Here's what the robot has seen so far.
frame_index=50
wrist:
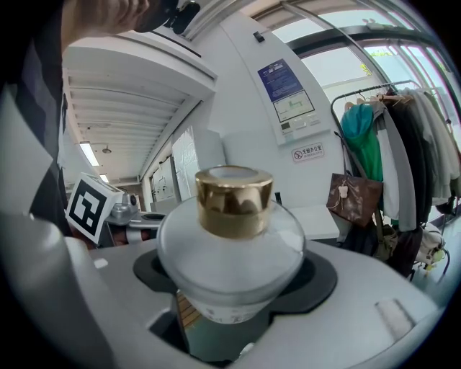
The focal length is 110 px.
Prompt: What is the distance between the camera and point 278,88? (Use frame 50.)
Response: Approximately 0.723 m

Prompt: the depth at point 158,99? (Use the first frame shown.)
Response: Approximately 1.258 m

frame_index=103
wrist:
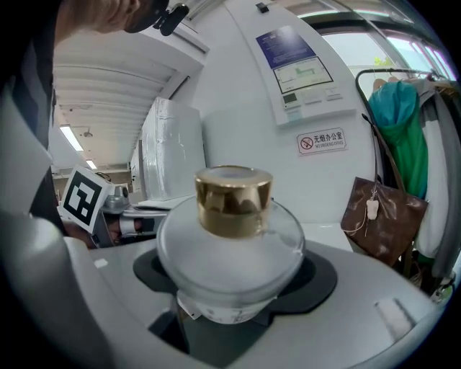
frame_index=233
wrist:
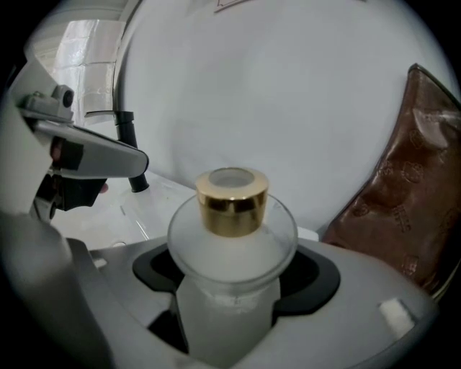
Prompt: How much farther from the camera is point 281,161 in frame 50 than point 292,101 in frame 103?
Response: 0.418 m

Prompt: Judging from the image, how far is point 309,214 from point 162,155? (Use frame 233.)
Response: Approximately 0.338 m

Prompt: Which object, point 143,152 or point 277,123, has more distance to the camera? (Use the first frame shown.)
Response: Point 143,152

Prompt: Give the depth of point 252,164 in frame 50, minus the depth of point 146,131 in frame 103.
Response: 0.367 m

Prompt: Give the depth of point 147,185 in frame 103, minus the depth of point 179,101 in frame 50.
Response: -0.765 m

